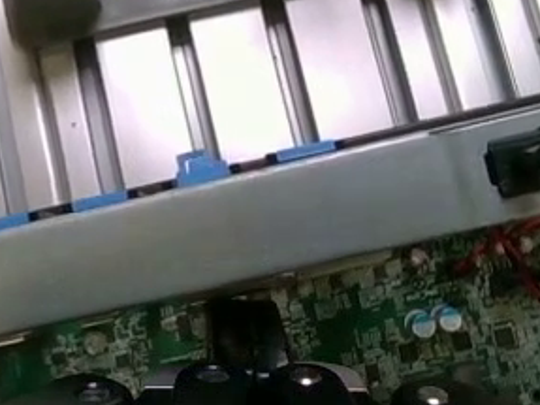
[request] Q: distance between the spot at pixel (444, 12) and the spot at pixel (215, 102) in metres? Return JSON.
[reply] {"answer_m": 0.099}
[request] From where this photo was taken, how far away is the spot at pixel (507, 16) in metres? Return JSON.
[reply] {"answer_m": 0.302}
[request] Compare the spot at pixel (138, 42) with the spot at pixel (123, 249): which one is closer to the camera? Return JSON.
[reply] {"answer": "spot at pixel (123, 249)"}
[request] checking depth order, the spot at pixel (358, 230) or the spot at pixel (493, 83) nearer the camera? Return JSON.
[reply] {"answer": "spot at pixel (358, 230)"}
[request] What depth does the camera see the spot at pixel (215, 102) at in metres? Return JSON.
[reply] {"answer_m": 0.295}
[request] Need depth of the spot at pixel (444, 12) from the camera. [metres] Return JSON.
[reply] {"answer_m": 0.302}
